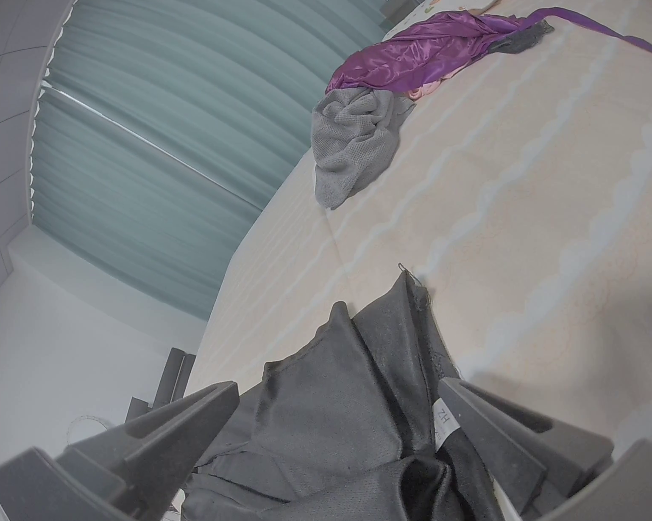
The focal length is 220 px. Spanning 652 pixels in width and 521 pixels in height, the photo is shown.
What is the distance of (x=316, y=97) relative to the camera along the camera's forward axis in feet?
4.048

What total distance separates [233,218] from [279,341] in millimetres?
1637

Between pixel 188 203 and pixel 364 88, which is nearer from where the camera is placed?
pixel 364 88

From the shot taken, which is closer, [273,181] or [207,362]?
[207,362]

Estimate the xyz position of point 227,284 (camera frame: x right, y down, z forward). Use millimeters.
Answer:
(-480, 111, 1020)

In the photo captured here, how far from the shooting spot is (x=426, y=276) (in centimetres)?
14.9

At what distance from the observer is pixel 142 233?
1655 mm

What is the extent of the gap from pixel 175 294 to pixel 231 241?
3.439 feet

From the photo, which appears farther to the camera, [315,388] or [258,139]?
[258,139]

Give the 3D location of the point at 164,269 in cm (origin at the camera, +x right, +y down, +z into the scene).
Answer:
(-163.1, 7.1, 192.5)

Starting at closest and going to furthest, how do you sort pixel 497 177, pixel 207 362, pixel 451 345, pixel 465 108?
pixel 451 345 → pixel 497 177 → pixel 465 108 → pixel 207 362

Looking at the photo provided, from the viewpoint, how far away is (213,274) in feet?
6.691

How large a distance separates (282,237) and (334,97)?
13.21 inches

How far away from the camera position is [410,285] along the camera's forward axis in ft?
0.458

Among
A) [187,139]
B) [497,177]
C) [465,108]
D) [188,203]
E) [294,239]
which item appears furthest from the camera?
[188,203]

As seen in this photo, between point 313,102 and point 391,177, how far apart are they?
4.444ft

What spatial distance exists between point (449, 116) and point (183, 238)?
2.083 meters

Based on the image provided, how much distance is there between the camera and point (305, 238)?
15.57 inches

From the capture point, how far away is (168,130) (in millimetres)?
1214

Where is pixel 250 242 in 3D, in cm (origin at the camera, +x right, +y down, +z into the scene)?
(-37.6, -9.3, 106.7)

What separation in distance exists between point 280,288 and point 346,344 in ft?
0.788

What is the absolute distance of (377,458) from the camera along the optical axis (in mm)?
88

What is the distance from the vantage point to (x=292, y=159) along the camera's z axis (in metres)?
1.471
